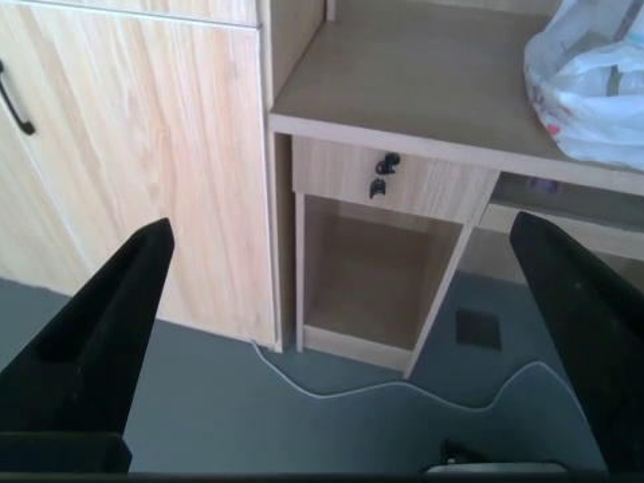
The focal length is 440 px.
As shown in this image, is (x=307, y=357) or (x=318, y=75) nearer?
(x=318, y=75)

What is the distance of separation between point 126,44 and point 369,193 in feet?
1.170

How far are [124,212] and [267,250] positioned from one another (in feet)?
0.846

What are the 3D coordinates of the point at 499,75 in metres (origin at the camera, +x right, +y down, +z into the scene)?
(0.254, -0.237, 0.645)

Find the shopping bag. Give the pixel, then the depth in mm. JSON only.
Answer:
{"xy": [621, 87], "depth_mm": 499}

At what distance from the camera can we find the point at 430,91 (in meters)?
0.609

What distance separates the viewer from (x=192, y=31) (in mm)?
500

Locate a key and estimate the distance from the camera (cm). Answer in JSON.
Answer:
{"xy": [377, 185], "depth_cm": 58.6}

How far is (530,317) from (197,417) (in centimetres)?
82.0

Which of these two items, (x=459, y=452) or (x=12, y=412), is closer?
(x=12, y=412)

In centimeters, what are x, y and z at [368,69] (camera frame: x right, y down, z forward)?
(6.6, -24.7, 63.9)

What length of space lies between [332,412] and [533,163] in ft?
2.122

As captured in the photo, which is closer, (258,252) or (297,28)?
(297,28)

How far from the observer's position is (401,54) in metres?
0.672

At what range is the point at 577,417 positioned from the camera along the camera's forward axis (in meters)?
0.955

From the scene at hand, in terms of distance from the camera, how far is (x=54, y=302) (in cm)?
102.2

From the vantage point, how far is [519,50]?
69.5 centimetres

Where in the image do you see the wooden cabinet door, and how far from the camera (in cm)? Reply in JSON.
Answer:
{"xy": [138, 148], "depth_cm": 63.2}

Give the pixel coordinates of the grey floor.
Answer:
[46,309]

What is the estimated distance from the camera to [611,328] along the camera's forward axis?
9.1 cm

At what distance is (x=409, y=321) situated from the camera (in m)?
0.963

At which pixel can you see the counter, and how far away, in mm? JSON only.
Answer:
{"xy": [408, 81], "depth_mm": 625}

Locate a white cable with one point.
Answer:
[392,385]
